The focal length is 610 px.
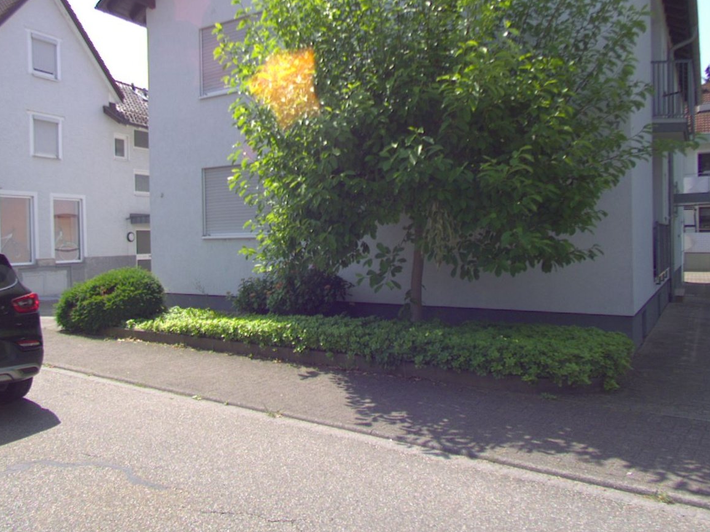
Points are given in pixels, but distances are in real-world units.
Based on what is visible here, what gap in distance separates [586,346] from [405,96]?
9.72 ft

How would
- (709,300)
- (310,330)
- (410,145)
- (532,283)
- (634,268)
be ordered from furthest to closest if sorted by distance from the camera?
(709,300) > (532,283) > (634,268) > (310,330) > (410,145)

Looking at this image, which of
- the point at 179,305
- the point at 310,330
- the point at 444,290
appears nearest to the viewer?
the point at 310,330

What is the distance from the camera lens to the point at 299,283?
9.51 meters

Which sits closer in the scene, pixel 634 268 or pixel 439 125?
pixel 439 125

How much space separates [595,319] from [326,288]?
12.1 feet

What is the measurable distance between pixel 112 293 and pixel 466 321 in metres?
6.12

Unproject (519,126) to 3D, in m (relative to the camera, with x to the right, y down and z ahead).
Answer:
(1.56, -1.31, 6.09)

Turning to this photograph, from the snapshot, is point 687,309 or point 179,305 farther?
point 687,309

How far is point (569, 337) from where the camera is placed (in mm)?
6836

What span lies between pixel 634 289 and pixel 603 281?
1.20ft

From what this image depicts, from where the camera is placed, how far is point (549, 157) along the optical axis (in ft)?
20.9

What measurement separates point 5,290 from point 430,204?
414 cm

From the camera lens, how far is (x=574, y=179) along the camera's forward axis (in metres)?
7.32

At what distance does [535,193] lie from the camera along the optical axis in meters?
6.35

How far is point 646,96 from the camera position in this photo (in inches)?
295

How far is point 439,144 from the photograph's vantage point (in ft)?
19.4

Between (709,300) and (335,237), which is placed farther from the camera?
(709,300)

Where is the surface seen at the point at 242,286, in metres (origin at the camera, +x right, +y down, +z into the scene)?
(-1.92, 0.34, 10.28)

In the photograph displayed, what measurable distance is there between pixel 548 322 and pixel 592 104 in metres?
2.91

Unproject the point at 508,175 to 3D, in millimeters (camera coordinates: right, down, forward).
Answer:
(1407, -819, 5871)

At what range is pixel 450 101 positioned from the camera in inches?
251

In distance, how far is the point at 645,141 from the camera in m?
7.09
